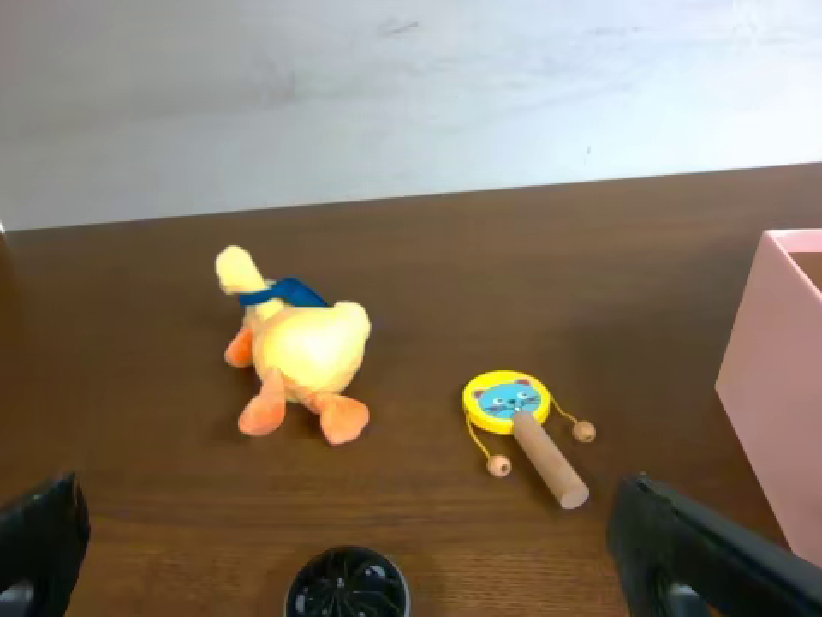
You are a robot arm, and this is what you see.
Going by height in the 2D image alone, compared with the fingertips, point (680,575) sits lower.
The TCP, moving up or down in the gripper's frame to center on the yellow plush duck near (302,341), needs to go 9.3 centimeters down.
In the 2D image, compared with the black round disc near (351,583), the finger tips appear higher.
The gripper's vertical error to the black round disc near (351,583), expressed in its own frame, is 13.5 centimeters down.
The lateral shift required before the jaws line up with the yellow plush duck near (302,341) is 3.0 centimeters left.
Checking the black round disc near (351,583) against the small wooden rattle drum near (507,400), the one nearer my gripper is the black round disc.
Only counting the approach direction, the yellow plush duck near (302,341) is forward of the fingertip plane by 22.2 centimeters.
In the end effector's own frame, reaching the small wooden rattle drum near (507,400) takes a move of 9.2 centimeters right, 11.9 centimeters down and 19.9 centimeters forward.
